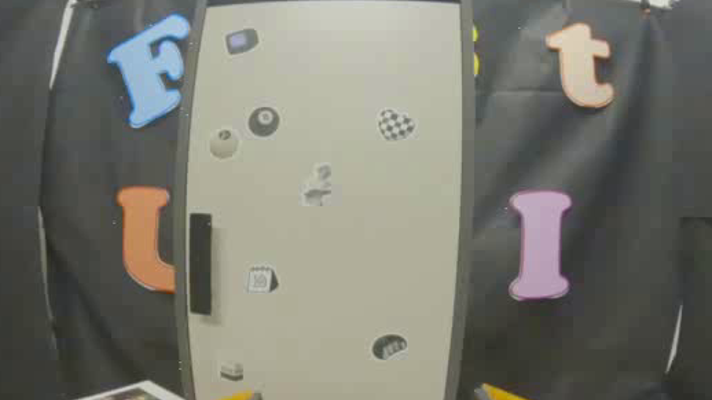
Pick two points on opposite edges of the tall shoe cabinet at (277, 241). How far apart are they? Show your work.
Actual size ≈ 38.2 cm
Endpoints: (173, 238), (466, 249)
Size in the image = √((466 - 173)² + (249 - 238)²) = 293 px
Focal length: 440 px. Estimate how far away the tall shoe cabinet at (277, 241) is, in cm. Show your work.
Distance = focal length · actual size / size in the image = 440 · 38.2 / 293 = 57.4 cm
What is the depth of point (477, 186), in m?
1.15
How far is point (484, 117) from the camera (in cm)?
114.4
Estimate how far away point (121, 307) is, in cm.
116.3
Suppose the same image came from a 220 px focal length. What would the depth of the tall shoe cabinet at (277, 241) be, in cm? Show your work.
Distance = focal length · actual size / size in the image = 220 · 38.2 / 293 = 28.7 cm
